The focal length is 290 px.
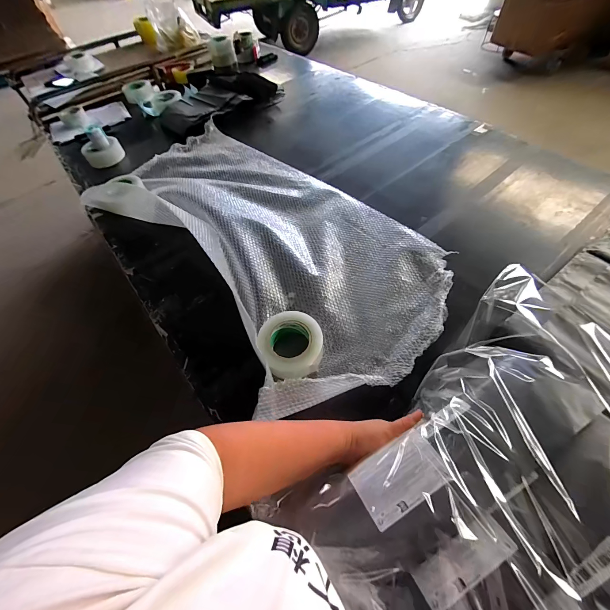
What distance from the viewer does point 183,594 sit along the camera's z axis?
14.4cm

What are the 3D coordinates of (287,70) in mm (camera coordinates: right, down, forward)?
(-76, -1046, 1274)

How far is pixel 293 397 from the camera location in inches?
17.58

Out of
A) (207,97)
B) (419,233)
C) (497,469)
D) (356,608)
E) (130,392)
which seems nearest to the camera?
(356,608)

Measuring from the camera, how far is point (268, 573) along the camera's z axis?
0.672 feet

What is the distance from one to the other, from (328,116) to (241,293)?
84.0cm

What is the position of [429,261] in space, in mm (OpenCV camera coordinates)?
(293, -102, 672)

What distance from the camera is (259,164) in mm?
905

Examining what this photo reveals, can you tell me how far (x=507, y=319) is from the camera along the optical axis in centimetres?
56.2

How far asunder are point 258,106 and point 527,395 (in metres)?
1.236

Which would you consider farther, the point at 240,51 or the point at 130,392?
the point at 240,51

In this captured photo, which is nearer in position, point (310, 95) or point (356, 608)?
point (356, 608)

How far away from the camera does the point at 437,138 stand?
0.949 metres

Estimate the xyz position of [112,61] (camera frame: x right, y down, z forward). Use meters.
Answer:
(-0.869, -1.095, 1.288)

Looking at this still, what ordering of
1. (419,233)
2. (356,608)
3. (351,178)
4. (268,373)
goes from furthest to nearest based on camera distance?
(351,178), (419,233), (268,373), (356,608)

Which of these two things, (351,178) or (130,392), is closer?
(130,392)

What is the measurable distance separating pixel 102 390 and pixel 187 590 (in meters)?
0.540

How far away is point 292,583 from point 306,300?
0.470 metres

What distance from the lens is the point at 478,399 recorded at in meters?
0.364

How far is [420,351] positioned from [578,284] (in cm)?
38.0

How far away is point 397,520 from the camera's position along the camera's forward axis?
0.300 m

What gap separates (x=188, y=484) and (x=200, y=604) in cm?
12.2

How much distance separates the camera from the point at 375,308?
0.628 meters
